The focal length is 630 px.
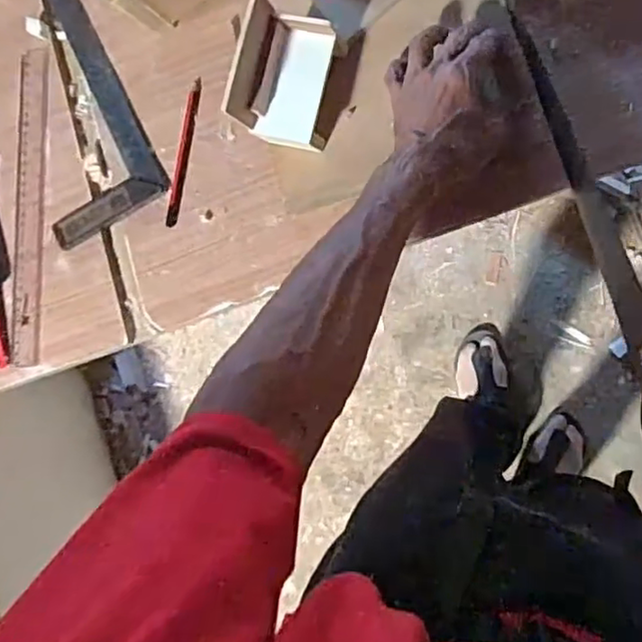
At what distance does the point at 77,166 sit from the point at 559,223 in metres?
0.915

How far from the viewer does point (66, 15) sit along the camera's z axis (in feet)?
2.088

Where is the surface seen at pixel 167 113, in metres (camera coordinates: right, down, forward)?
(-0.141, -0.198, 0.600)

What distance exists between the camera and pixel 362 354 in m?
0.394

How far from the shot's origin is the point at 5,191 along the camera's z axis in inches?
25.78

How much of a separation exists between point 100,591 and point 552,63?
1.602 ft

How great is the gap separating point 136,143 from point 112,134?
29 millimetres

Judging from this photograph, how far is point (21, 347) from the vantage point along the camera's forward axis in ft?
2.133

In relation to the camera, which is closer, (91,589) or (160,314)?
(91,589)

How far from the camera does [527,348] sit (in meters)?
1.228

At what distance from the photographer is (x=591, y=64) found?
48.6 centimetres

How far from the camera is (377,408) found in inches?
53.01

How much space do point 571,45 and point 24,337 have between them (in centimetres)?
56.9

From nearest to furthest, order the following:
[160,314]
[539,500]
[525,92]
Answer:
[525,92] → [160,314] → [539,500]

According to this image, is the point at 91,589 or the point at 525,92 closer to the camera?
the point at 91,589

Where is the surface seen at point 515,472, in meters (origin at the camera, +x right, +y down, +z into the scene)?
(0.372, 0.281, 1.186)

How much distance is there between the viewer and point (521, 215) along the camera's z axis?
1215 mm

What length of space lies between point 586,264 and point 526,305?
0.489 feet

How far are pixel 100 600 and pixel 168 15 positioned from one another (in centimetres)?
50.7

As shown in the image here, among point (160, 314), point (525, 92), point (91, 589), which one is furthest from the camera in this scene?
point (160, 314)

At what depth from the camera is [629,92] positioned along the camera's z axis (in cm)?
47.5

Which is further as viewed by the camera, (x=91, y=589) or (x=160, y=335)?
(x=160, y=335)

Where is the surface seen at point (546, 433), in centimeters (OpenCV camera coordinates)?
(43.8, 21.3, 118.6)
